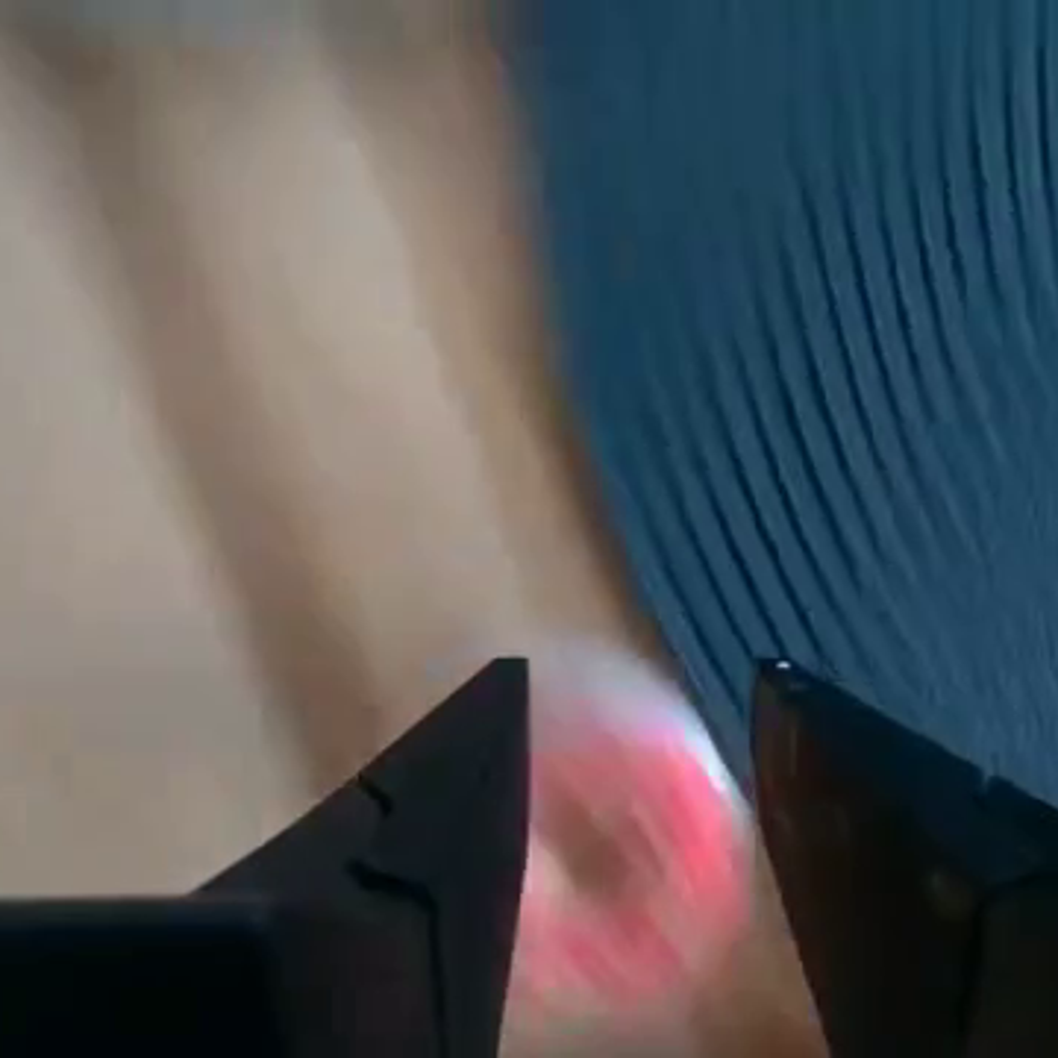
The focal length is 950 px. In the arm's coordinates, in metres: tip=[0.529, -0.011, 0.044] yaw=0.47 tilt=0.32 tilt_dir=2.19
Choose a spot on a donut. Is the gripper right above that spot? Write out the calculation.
Donut: at (615, 853)
Spot straight below the gripper: (636, 643)
Offset right in the image ≈ -0.003 m
Offset up in the image ≈ -0.034 m
Image right, in the arm's axes = (cos(yaw), sin(yaw)) = (cos(0.47), sin(0.47)) = (0.892, 0.453)
Image up, in the arm's axes = (-sin(yaw), cos(yaw)) = (-0.453, 0.892)
Move = offset right × image right + offset up × image up = -0.003 × (0.892, 0.453) + (-0.034) × (-0.453, 0.892) = (0.013, -0.032) m
New position = tip + move = (0.529, -0.011) + (0.013, -0.032) = (0.542, -0.043) m
Distance to move = √(0.013² + (-0.032)²) = 0.035 m
Lined up (within 0.02 m)? 0.035 ≥ 0.02, so no
